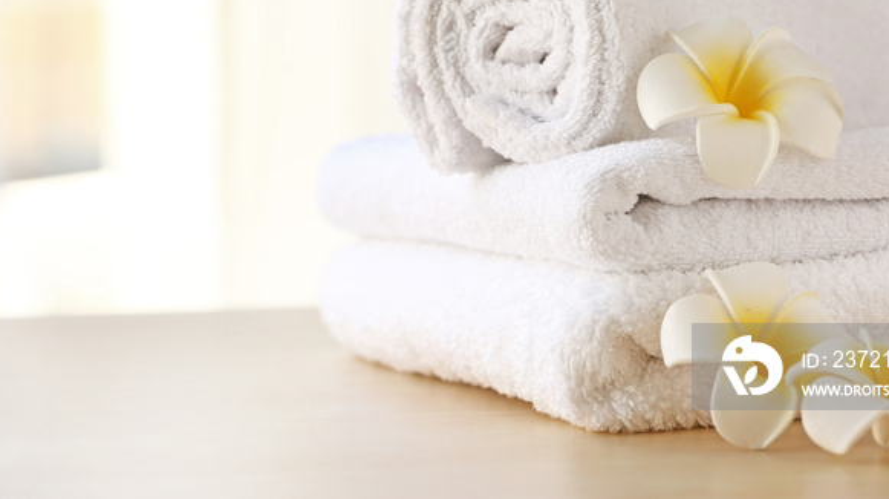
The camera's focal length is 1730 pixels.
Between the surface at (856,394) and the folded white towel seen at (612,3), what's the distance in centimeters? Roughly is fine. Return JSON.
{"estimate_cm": 17}
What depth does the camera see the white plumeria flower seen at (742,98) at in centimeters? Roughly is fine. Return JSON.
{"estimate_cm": 65}
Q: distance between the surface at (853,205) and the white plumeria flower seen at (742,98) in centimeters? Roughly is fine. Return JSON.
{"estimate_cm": 6}
